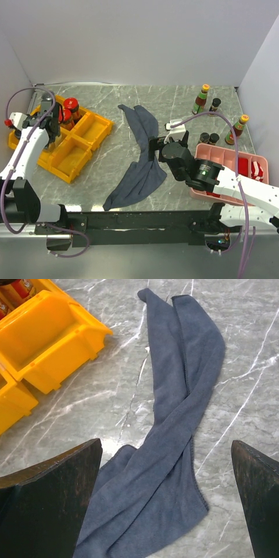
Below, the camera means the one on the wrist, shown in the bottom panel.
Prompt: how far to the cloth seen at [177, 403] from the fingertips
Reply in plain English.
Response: 22.8 cm from the fingertips.

